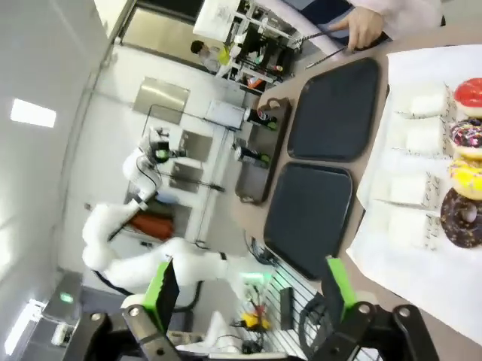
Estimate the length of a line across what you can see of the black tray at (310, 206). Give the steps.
Real span ≈ 26.0 cm
Edges: (294, 268), (321, 165)
Span in the image = √((321 − 294)² + (268 − 165)²) = 106 px
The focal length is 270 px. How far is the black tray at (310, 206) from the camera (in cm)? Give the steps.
Depth = focal length × real span / span in the image = 270 × 26.0 / 106 = 66.2 cm
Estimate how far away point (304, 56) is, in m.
2.526
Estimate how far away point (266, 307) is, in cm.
96.3
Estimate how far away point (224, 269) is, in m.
1.015
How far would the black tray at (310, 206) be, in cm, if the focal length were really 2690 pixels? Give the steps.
Depth = focal length × real span / span in the image = 2690 × 26.0 / 106 = 659.8 cm
